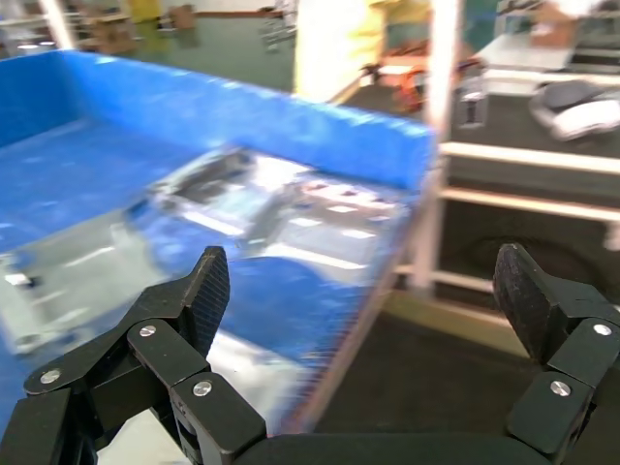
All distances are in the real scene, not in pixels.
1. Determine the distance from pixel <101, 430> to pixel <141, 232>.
29.9 cm
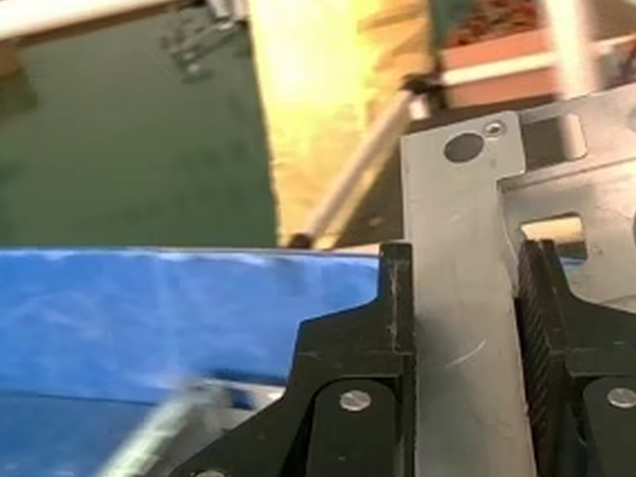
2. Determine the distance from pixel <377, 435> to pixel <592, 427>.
2.5 cm
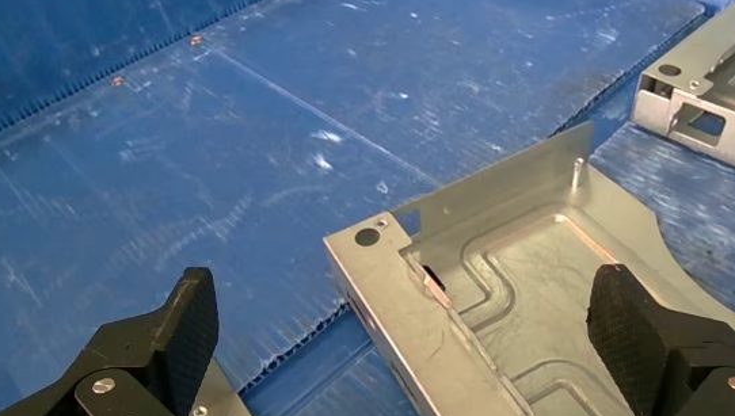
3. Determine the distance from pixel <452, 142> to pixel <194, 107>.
13.8 cm
